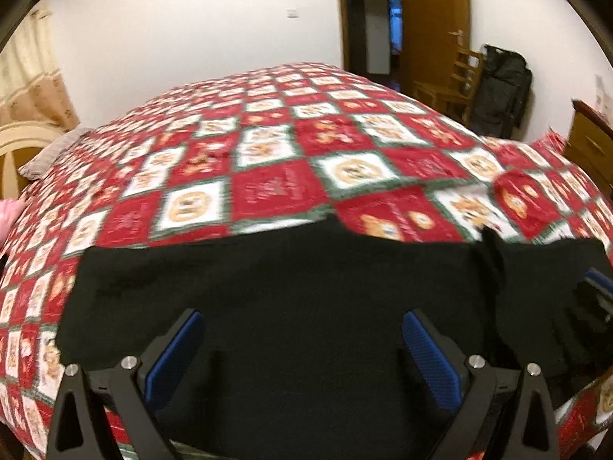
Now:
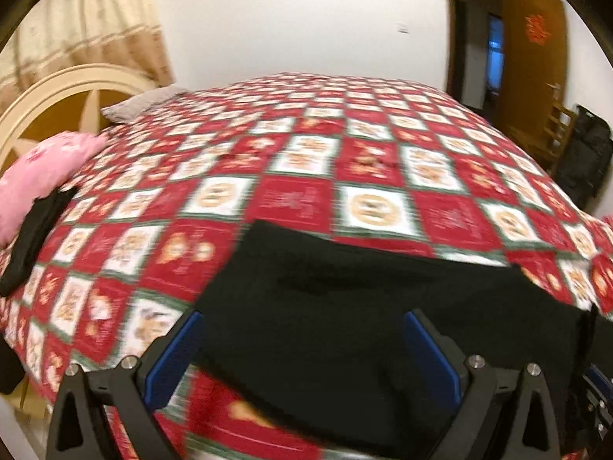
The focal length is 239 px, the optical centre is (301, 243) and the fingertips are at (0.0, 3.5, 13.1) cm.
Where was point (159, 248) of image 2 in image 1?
[50, 289]
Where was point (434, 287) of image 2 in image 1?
[213, 267]
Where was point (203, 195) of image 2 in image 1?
[76, 235]
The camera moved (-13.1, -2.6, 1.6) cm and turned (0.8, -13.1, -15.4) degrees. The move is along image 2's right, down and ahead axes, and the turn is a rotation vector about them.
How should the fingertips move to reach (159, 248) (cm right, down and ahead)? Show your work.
Match in image 1: (50, 289)
Lens distortion: too large to triangulate
Depth by eye ≈ 22.6 cm
Right of the camera ≈ -15.3 cm
Down from the camera ≈ 0.6 cm
Offset = (right, down, depth) - fingertips = (-15.3, 0.6, 22.6) - (0.0, 3.5, 13.1) = (-15.3, -2.9, 9.5) cm
If I closed now, would that point be between the fingertips? no
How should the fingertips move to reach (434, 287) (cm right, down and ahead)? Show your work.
Match in image 1: (213, 267)
Lens distortion: too large to triangulate
Depth by eye ≈ 15.6 cm
Right of the camera ≈ 9.9 cm
Down from the camera ≈ 3.3 cm
Offset = (right, down, depth) - fingertips = (9.9, 3.3, 15.6) - (0.0, 3.5, 13.1) = (9.9, -0.2, 2.5) cm
If I closed now, would that point be between the fingertips? no
